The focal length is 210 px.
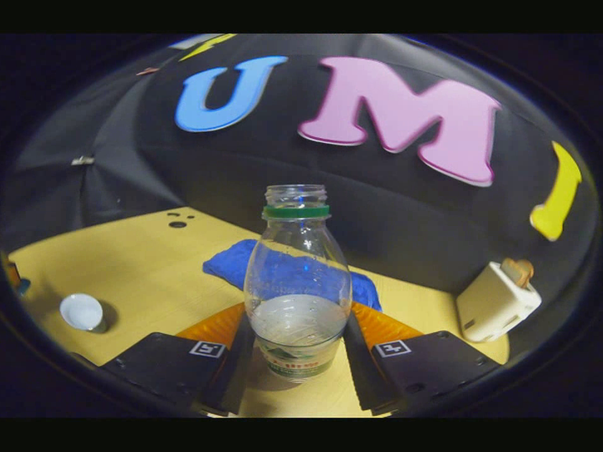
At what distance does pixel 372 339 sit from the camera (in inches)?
3.31

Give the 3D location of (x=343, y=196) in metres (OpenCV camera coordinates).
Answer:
(0.083, -0.066, 0.387)

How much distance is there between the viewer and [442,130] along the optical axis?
24.4 centimetres

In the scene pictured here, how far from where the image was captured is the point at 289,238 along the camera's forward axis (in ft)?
0.323

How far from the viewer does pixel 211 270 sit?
13.56 inches

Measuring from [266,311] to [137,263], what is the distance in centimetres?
37.8

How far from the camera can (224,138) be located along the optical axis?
404mm

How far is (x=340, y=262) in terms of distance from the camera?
0.350 ft

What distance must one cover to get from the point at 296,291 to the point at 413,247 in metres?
0.369

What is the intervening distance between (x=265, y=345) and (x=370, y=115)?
1.247ft

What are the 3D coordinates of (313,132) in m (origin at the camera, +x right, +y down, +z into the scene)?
(0.023, -0.200, 0.338)

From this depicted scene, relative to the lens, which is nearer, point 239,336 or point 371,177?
point 239,336

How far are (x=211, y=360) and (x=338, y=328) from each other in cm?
7.2

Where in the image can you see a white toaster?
(495, 301)

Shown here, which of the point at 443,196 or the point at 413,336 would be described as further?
the point at 443,196

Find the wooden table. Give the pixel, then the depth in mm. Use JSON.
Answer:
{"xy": [147, 276], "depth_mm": 283}

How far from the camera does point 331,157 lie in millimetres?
355

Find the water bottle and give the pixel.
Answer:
(297, 282)

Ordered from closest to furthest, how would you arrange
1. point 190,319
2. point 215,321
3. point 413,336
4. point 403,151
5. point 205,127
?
point 413,336
point 215,321
point 190,319
point 403,151
point 205,127

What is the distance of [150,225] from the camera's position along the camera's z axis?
18.19 inches
